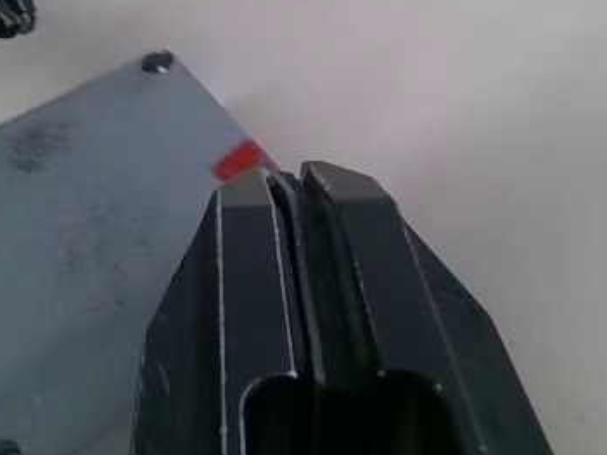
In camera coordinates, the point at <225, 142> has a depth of 13.5cm.
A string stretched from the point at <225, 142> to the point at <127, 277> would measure 3.5cm.
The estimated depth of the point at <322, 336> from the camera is 6.5cm.
